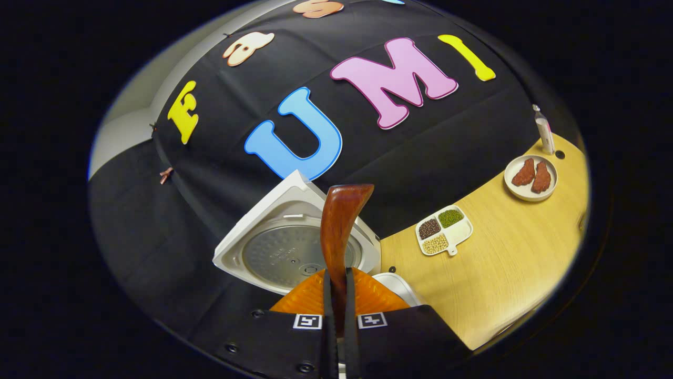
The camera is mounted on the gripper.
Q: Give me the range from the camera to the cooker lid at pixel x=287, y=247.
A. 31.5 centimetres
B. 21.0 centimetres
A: B.
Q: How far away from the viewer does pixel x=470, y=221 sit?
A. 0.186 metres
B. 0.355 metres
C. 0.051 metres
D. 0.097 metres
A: B.
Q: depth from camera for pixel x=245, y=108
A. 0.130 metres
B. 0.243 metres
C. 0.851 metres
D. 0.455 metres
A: D.
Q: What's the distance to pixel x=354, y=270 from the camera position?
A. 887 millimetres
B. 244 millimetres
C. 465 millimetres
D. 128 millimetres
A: D.
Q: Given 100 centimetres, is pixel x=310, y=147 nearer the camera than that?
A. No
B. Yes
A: B.
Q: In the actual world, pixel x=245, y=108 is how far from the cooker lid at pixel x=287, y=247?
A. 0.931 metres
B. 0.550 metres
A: B.
